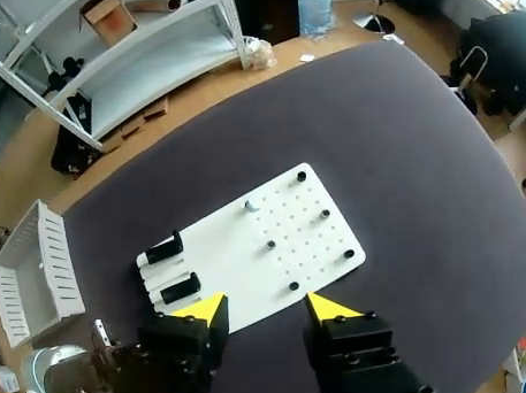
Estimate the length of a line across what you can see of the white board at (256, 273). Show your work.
Physical span ≈ 16.0 cm
Edge pixels: (220, 209), (278, 312)
Span in the image = √((278 − 220)² + (312 − 209)²) = 118 px
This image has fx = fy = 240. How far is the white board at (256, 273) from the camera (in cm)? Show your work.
Depth = focal length × physical span ÷ span in the image = 240 × 16.0 ÷ 118 = 32.5 cm
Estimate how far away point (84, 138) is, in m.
1.17
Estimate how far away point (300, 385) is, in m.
0.27
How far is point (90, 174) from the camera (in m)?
1.33
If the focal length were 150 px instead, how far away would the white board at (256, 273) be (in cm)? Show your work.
Depth = focal length × physical span ÷ span in the image = 150 × 16.0 ÷ 118 = 20.3 cm
